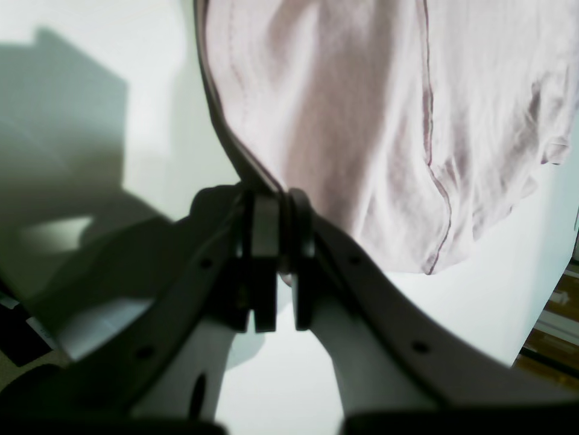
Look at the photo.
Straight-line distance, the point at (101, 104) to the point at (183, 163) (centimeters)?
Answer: Approximately 3.0 cm.
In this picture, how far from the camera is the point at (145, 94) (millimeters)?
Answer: Approximately 100 mm.
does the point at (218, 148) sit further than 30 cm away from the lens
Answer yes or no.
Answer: No.
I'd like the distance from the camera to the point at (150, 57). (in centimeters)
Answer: Approximately 9.7 cm.
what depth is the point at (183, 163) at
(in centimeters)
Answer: Approximately 11.2 cm.
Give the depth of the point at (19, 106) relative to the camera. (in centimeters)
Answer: Approximately 8.3 cm.
